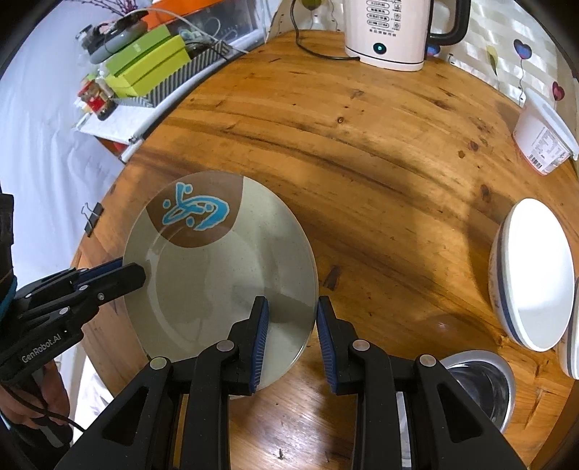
i need the depth for point [298, 384]
Report lengths in inches.
5.4
What's the depth of point [211, 311] in this frame (inches)?
5.3
Give me the depth of point [236, 351]. Report lengths in inches.
2.9
Point [363, 116] to point [234, 256], how far (inches)?
8.1
how far is point [236, 351] from point [298, 384] in real life
Report lengths in inches.
3.7
What depth does the camera see point [434, 132] at (inches)?
7.4
Depth estimate for point [234, 256], please. Report lengths in inches.
5.3
Camera distance of point [349, 180] (inches)?
7.2
